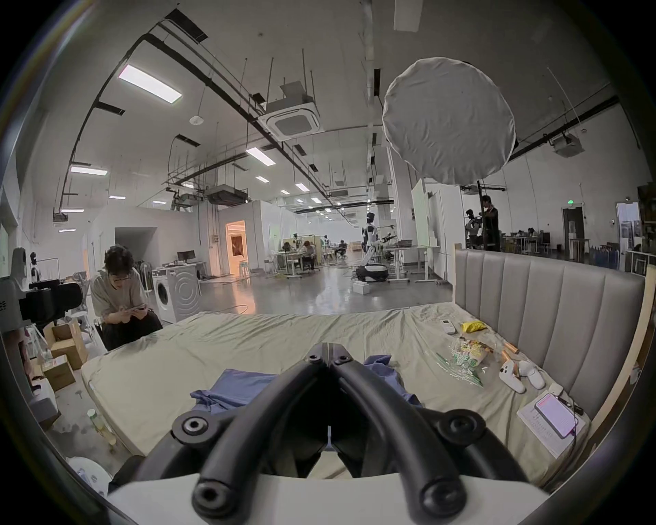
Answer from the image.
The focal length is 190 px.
If I drew a straight line from the spot at <219, 182> to the spot at <212, 228>, how long would it be?
[1] 1.99 meters
[2] 1.13 meters
[3] 3.53 meters
1
whats closer to the camera the spot at <327, 199> or the spot at <233, 292>
[1] the spot at <327, 199>
[2] the spot at <233, 292>
2
Give me the depth of the spot at <175, 198>.
[1] 5.99 meters
[2] 3.58 meters
[3] 2.15 meters
[4] 1.28 meters
1
How far into the scene is the spot at <212, 228>, counting from the camera?
[1] 20.24 meters
[2] 7.27 meters
[3] 12.13 meters
[4] 4.36 meters
2
Depth of the spot at <494, 245> from the viewer?
[1] 2.88 meters
[2] 5.90 meters
1
The spot at <327, 199> to the spot at <233, 292>, how far?
[1] 5.37 meters
[2] 2.44 meters
[3] 1.11 meters
1
